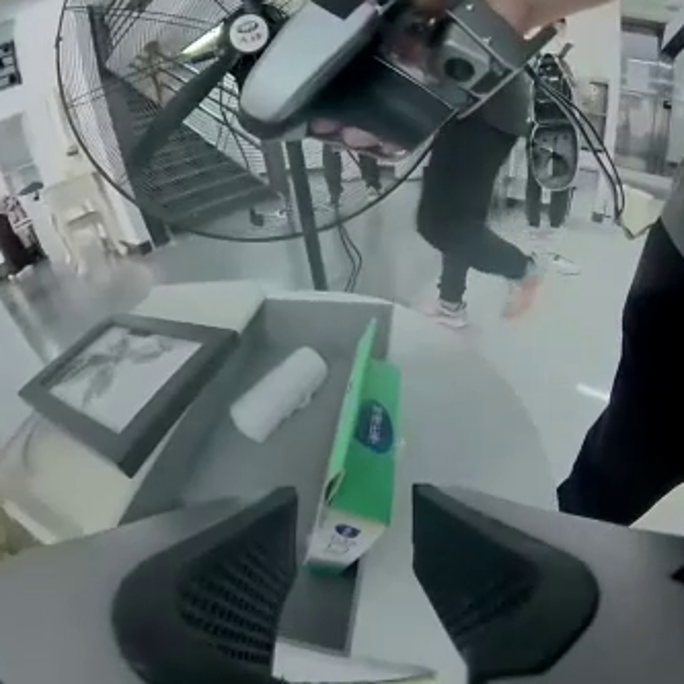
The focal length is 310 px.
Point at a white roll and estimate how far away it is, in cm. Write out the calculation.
Position in the image: (276, 391)
Opposite edges: (236, 429), (322, 359)
Span in pixels = sqrt((322 - 236)^2 + (429 - 359)^2) = 111 px
Physical span: about 8.4 cm
Distance = focal length * physical span / span in pixels = 310 * 8.4 / 111 = 23.5 cm
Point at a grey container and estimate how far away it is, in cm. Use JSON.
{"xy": [317, 323], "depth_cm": 28.1}
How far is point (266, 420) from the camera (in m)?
0.208
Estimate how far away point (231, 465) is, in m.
0.190
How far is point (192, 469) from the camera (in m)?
0.180
